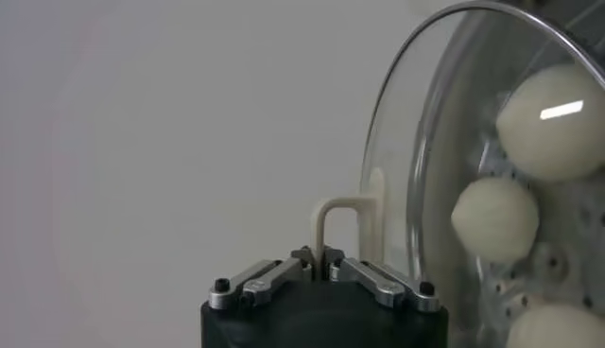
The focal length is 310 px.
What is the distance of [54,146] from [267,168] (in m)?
0.359

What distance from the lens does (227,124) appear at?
0.515 metres

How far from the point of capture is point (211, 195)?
0.512 metres

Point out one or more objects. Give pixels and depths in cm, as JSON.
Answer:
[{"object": "baozi", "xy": [553, 123], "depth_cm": 19.7}]

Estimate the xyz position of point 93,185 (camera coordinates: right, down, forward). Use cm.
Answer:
(-35.0, 1.7, 51.2)

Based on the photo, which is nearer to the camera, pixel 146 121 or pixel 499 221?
pixel 499 221

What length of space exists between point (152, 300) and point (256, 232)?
0.202 m

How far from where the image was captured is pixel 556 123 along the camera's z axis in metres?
0.196

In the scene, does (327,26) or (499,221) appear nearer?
(499,221)

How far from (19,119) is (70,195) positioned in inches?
6.07

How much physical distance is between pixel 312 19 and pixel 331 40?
0.154 feet

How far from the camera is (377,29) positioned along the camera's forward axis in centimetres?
52.5

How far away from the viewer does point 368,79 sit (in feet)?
1.723

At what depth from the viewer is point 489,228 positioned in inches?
9.82

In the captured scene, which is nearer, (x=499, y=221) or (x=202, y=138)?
(x=499, y=221)

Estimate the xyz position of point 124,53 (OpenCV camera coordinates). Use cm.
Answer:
(-30.1, -20.4, 51.7)

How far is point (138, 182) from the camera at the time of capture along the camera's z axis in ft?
1.684

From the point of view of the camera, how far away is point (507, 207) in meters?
0.245
